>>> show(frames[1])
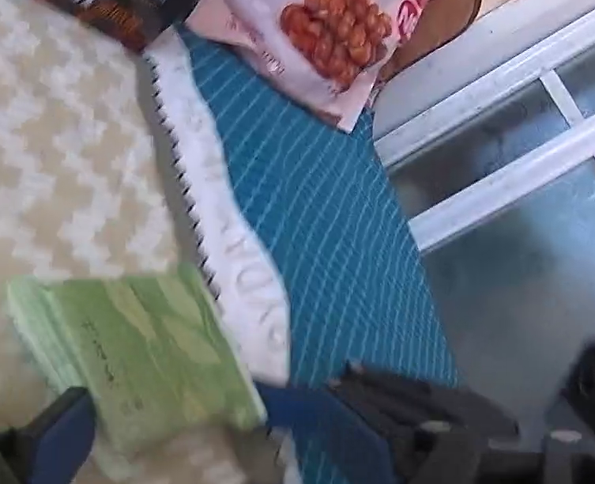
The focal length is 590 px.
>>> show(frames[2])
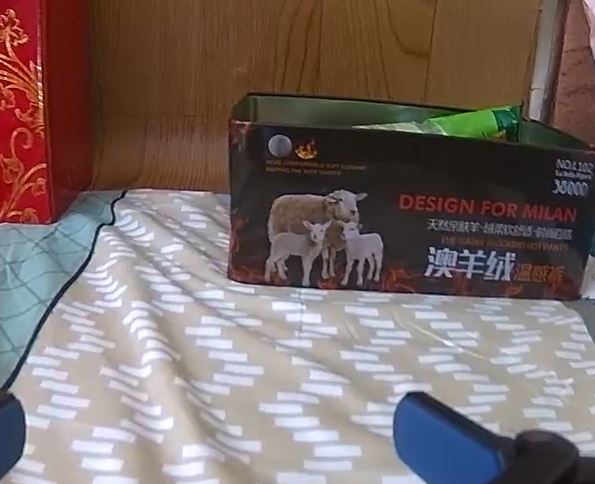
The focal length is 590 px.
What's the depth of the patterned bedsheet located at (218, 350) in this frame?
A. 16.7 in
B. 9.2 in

B. 9.2 in

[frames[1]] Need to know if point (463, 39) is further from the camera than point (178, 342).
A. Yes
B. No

A. Yes

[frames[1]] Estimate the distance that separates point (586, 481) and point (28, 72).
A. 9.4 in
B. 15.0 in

A. 9.4 in

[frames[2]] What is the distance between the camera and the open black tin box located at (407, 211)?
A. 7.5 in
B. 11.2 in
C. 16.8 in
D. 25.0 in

B. 11.2 in

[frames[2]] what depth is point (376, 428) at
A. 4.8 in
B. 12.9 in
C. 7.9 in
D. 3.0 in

C. 7.9 in

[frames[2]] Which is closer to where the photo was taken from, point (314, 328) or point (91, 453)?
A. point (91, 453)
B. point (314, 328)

A. point (91, 453)

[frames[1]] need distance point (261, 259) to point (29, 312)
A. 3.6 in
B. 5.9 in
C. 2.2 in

B. 5.9 in

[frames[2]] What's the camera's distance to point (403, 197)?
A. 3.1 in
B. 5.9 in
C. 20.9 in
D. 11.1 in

D. 11.1 in

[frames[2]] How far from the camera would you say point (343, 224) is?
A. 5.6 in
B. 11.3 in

B. 11.3 in

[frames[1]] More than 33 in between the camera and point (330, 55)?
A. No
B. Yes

A. No

